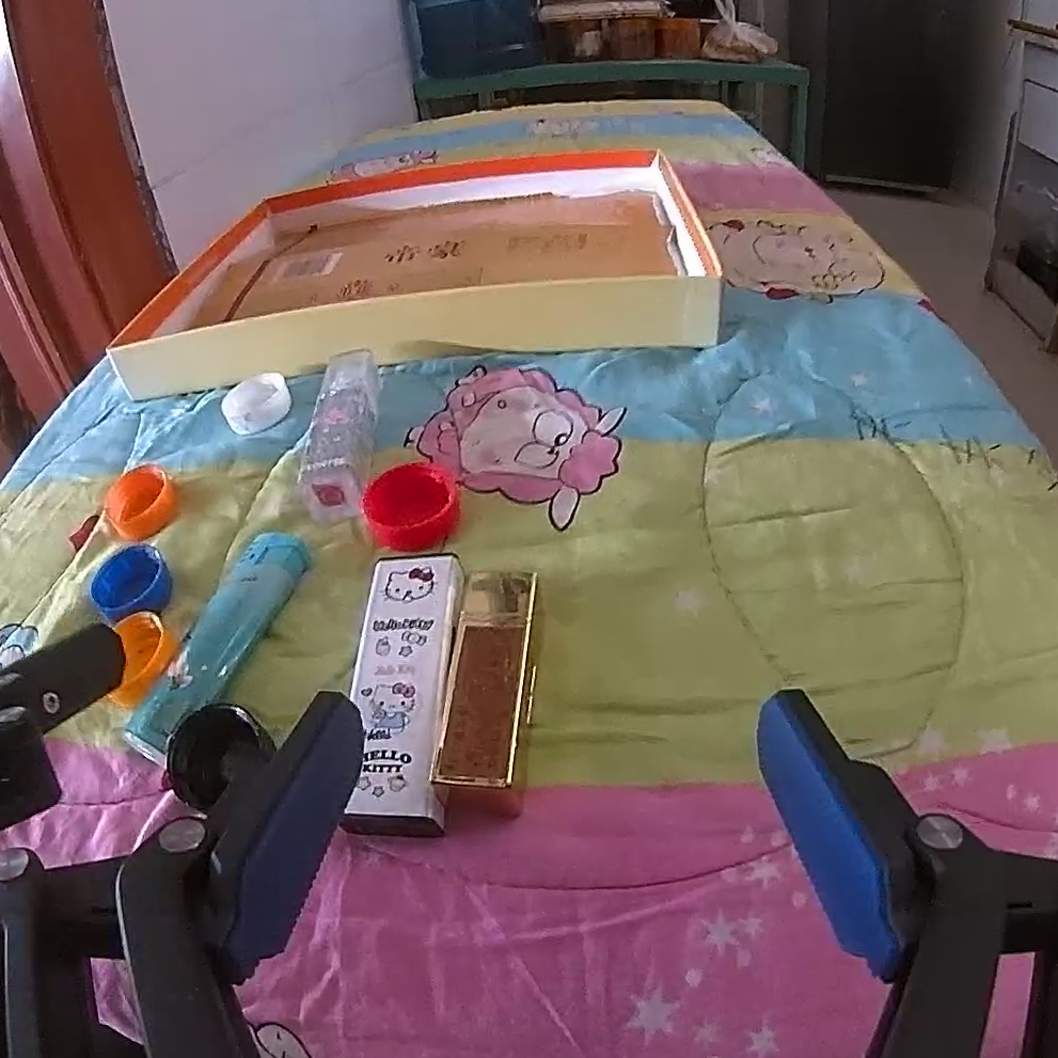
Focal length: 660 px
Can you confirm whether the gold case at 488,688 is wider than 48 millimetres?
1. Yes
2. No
2. No
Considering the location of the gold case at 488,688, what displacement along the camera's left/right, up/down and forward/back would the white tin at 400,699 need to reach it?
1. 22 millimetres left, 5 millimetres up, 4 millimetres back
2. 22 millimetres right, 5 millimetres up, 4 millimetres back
2. 22 millimetres right, 5 millimetres up, 4 millimetres back
